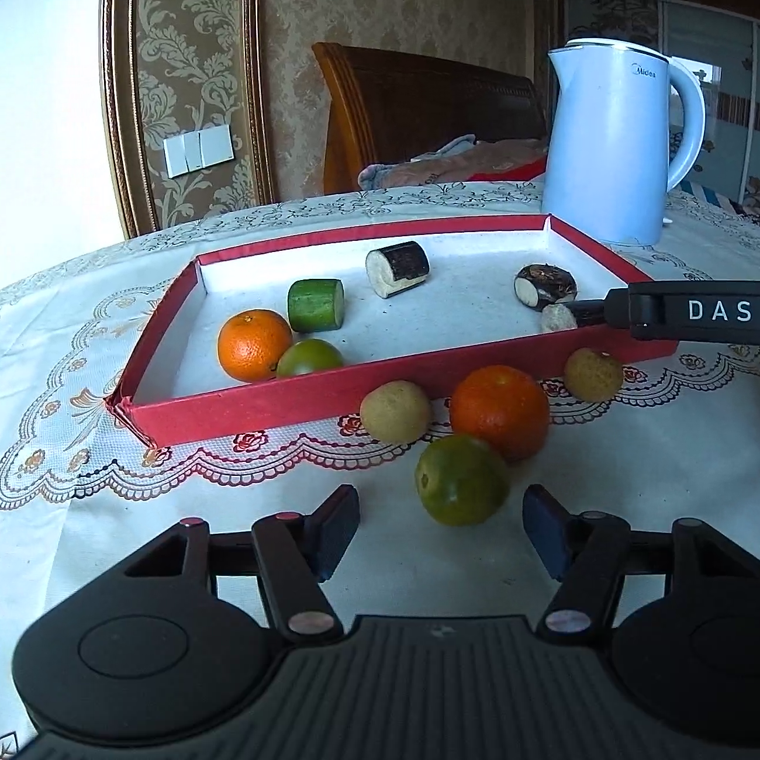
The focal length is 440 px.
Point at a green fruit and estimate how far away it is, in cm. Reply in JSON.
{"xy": [463, 479], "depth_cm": 14.4}
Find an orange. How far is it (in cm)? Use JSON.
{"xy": [498, 404], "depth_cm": 17.6}
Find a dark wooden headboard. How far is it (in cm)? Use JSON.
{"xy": [398, 106], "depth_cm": 119.6}
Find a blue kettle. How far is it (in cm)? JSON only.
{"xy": [612, 172], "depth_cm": 40.1}
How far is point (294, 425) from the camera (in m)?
0.206
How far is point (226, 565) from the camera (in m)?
0.086
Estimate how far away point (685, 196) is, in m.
0.720
